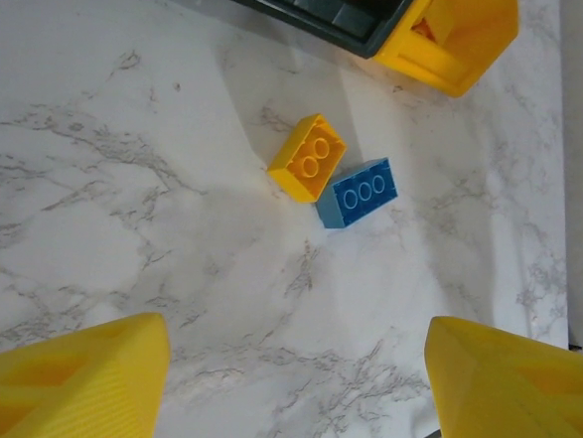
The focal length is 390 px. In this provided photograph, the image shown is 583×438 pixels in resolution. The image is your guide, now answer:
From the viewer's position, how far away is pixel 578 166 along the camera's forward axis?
61.2 centimetres

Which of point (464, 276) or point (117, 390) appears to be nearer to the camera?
point (117, 390)

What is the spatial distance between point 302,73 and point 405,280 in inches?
7.54

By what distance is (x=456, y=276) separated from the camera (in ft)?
1.272

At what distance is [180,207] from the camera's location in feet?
0.699

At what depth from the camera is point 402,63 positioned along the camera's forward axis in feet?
0.931

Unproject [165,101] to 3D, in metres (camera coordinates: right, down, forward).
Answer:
(-0.068, -0.063, 0.209)

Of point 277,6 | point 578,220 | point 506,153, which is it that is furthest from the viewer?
point 578,220

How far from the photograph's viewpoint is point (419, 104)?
35.5 cm

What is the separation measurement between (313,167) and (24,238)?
0.515 ft

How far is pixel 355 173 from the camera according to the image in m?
0.266

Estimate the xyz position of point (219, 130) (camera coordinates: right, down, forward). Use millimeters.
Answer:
(-42, -52, 229)

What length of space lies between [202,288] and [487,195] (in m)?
0.349

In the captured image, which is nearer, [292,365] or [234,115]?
[234,115]

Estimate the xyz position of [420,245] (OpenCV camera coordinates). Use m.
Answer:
(0.117, 0.024, 0.351)

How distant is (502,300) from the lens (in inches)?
17.73

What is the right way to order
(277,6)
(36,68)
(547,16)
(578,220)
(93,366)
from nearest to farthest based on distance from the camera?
1. (93,366)
2. (36,68)
3. (277,6)
4. (547,16)
5. (578,220)

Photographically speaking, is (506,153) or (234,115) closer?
(234,115)

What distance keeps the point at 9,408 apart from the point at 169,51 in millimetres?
195

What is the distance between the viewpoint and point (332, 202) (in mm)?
256

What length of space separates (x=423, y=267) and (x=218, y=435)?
8.79 inches

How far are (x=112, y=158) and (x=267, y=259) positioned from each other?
108 millimetres

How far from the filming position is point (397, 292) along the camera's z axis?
32.9cm
